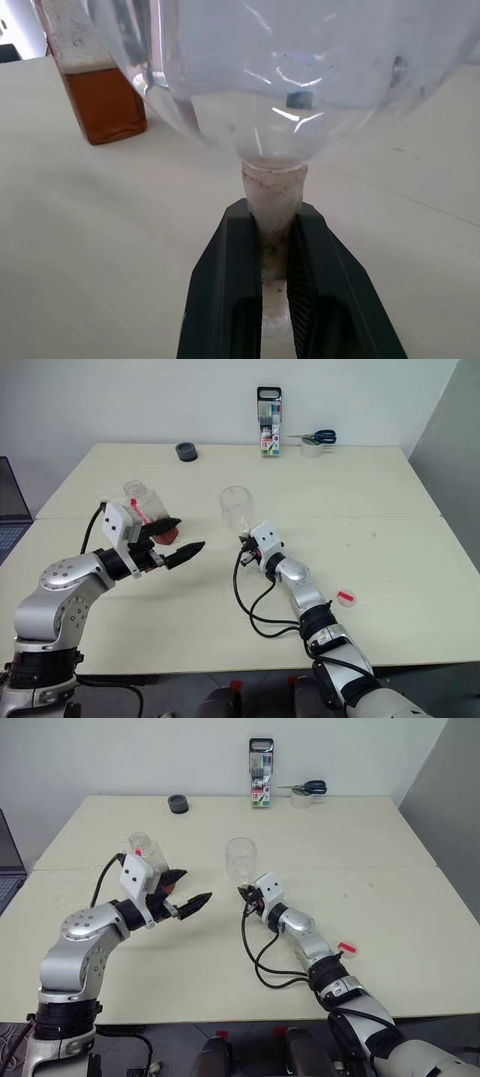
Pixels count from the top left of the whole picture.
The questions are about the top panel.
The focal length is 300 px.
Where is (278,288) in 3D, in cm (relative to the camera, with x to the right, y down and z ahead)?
(1.2, 3.2, 8.6)

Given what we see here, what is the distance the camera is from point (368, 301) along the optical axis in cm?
6.0

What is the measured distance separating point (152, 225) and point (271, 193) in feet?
0.393

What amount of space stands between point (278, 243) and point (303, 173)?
20 mm

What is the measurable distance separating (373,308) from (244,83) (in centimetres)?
5.4

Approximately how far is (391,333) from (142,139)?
0.259m

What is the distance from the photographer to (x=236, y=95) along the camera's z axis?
64 mm

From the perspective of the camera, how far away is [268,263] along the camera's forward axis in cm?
8.1

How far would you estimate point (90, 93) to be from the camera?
240 millimetres

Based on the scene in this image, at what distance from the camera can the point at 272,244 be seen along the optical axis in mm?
78

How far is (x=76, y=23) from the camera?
221 millimetres

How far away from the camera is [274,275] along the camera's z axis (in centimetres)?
8.2

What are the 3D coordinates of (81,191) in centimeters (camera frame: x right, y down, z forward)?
(-10.8, 0.8, 20.7)

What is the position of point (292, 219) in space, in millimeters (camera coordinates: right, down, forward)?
(15, 10, 77)

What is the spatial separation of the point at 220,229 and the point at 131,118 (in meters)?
0.220

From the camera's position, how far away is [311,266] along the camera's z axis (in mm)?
64

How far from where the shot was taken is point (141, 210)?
186mm
